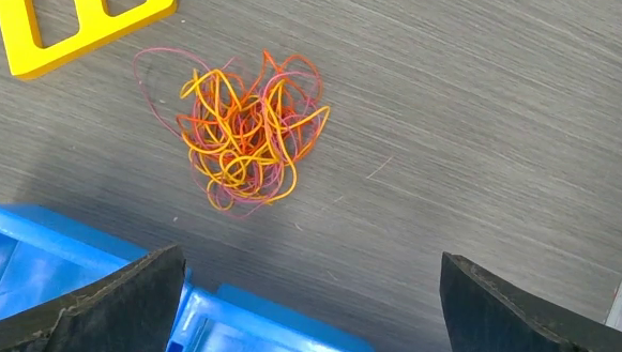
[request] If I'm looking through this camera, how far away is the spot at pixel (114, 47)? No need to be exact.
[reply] The camera sees the spot at pixel (114, 47) at a depth of 36 centimeters.
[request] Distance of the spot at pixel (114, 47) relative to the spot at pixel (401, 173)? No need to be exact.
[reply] The direct distance between the spot at pixel (401, 173) and the spot at pixel (114, 47) works out to 25 centimeters.
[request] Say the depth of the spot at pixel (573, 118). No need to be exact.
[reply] The estimated depth of the spot at pixel (573, 118) from the camera is 40 centimeters.
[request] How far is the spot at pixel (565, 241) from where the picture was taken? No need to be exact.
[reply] The range from the camera to the spot at pixel (565, 241) is 39 centimeters.
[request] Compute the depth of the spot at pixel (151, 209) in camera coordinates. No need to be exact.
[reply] The spot at pixel (151, 209) sits 36 centimeters from the camera.
